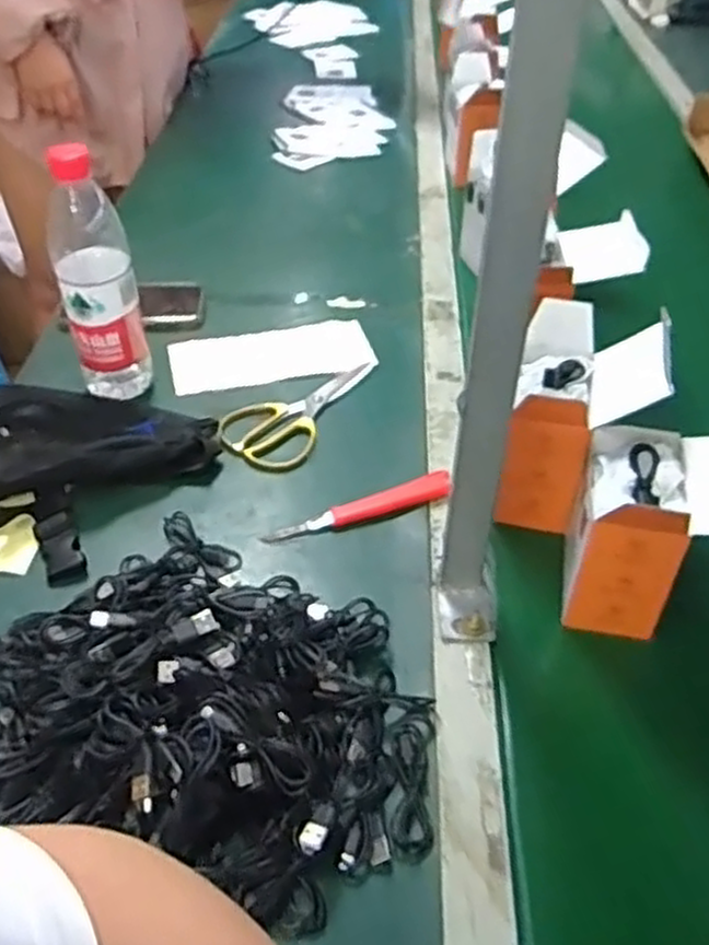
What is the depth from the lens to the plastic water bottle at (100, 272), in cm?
71.9
